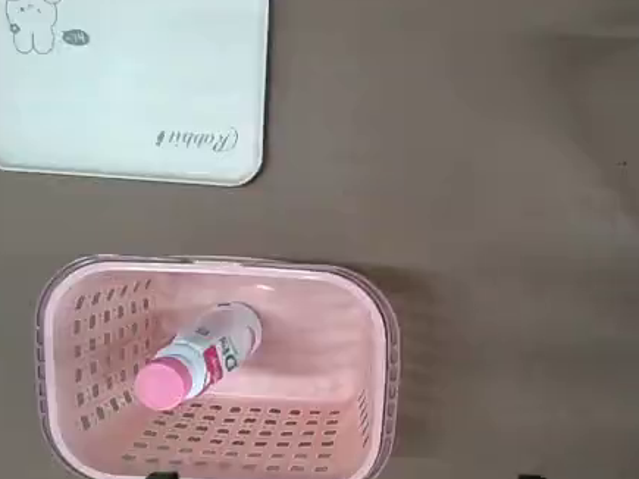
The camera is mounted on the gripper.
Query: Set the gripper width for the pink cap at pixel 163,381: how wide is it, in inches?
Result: Approximately 1.7in.
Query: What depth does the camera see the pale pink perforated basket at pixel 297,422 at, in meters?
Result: Estimated at 0.605m.
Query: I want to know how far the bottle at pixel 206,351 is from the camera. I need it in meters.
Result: Depth: 0.482m.
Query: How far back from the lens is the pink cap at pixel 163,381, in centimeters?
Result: Its depth is about 43.4cm.
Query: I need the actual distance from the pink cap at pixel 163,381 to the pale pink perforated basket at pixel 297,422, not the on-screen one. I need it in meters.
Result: Straight line: 0.199m.
